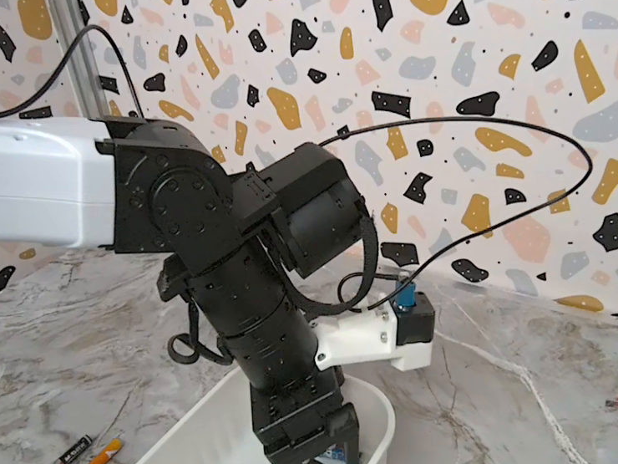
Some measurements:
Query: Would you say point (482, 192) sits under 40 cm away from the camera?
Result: no
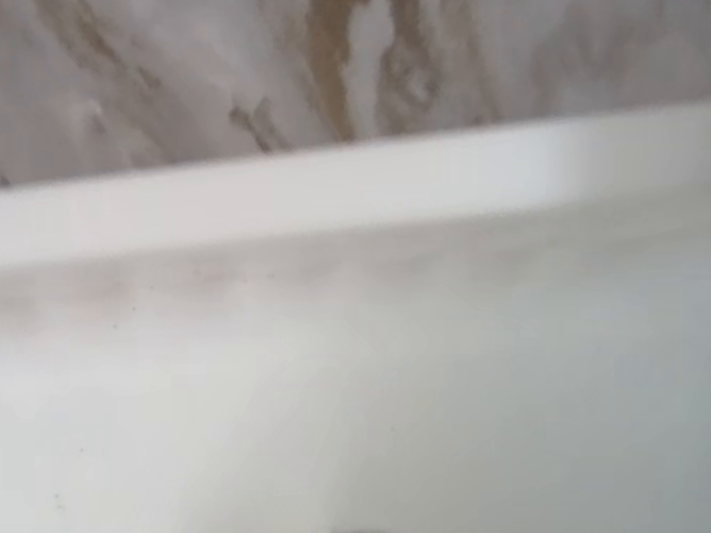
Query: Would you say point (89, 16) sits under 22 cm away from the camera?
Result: yes
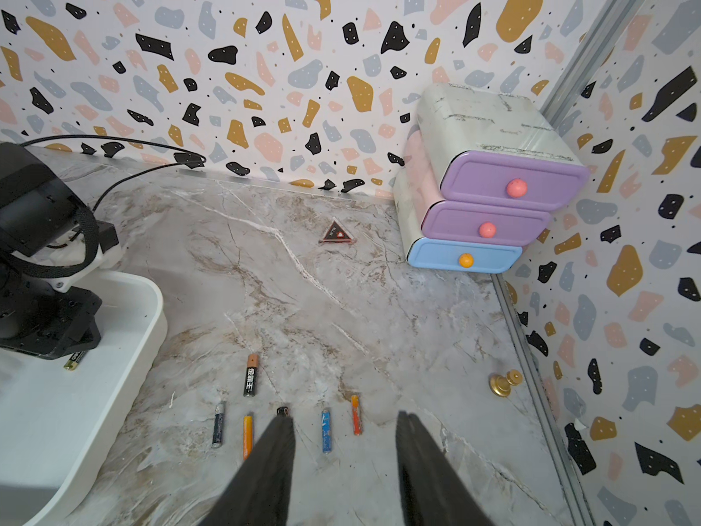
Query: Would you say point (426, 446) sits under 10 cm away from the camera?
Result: yes
